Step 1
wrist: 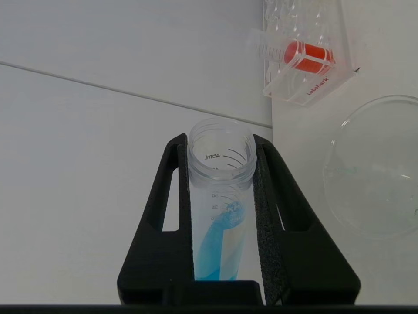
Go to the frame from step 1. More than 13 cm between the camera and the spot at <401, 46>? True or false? true
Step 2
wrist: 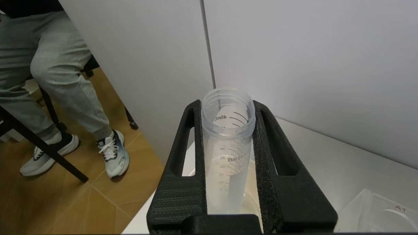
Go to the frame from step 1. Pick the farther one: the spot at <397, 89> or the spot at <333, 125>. the spot at <333, 125>
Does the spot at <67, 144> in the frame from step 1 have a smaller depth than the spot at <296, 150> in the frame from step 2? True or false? false
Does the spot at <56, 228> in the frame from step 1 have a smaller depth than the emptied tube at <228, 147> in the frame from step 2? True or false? false
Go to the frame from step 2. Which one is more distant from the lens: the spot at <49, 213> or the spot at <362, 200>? the spot at <49, 213>
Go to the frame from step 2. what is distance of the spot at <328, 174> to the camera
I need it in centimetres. 28 cm
